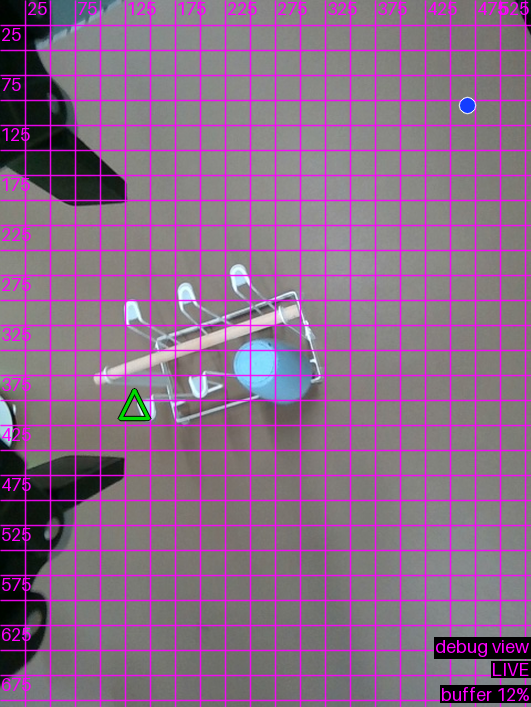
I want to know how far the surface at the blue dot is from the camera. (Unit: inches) 23.4
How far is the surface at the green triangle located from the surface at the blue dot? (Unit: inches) 25.7
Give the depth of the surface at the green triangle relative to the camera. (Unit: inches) 26.7
